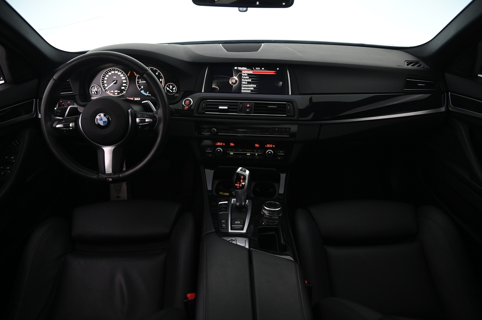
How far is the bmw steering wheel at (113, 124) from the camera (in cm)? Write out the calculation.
Endpoints: (104, 50), (105, 181)
Real span ~ 38.9 cm
Apparent span = sqrt((105 - 104)**2 + (181 - 50)**2) = 131 px
Focal length ~ 320 px
Distance = focal length * real span / apparent span = 320 * 38.9 / 131 = 95.0 cm
